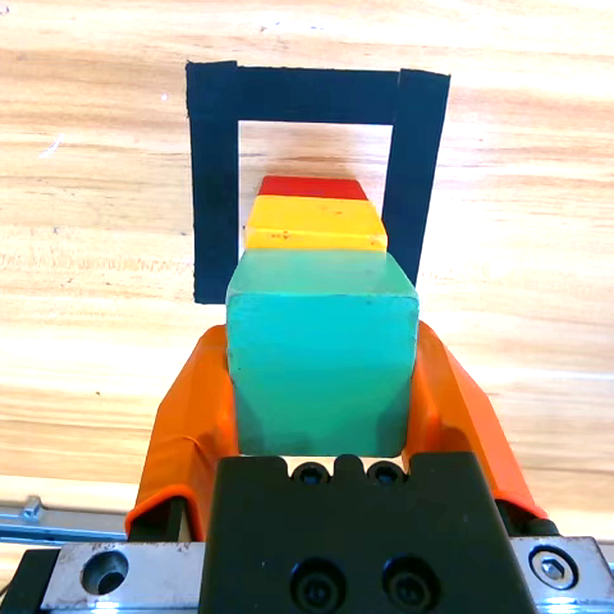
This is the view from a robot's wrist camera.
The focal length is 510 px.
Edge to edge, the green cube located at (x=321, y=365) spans 4.2 cm.
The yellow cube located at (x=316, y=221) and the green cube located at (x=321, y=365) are 5.2 cm apart.
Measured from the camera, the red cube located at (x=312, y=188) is 18.9 cm away.
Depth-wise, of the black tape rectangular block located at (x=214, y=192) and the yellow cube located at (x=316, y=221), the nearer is the yellow cube.
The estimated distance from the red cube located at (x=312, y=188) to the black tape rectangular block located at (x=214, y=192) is 4.9 cm.
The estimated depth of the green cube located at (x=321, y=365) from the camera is 11.4 cm.
